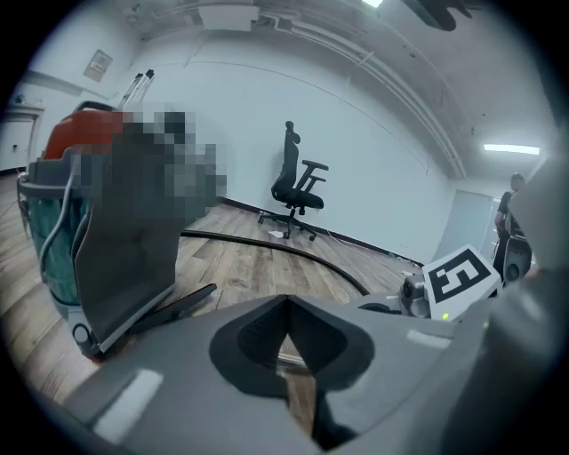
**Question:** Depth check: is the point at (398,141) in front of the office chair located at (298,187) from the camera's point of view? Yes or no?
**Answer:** No

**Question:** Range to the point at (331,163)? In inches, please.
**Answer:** ~70.9 inches

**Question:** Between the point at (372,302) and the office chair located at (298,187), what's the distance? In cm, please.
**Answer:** ~115.7 centimeters

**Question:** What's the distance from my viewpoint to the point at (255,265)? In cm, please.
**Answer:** ~67.0 centimeters

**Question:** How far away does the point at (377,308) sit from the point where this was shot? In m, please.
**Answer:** ~0.142 meters

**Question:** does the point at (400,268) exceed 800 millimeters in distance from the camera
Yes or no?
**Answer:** Yes

